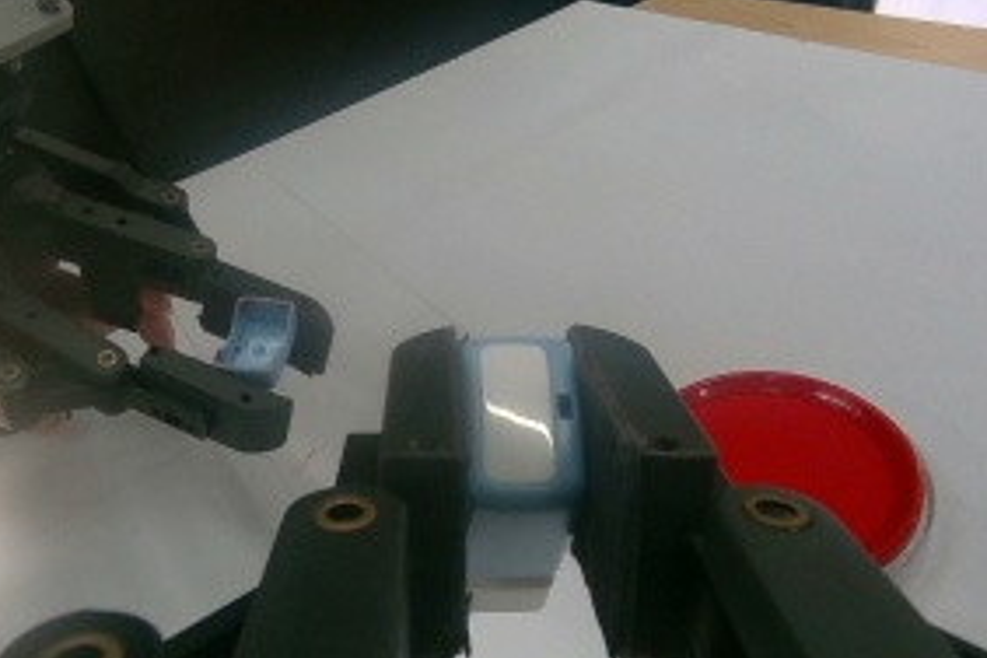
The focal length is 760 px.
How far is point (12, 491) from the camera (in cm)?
29.6
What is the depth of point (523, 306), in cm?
31.4
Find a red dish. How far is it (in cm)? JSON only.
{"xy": [806, 439], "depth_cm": 21.6}
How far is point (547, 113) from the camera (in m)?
0.449
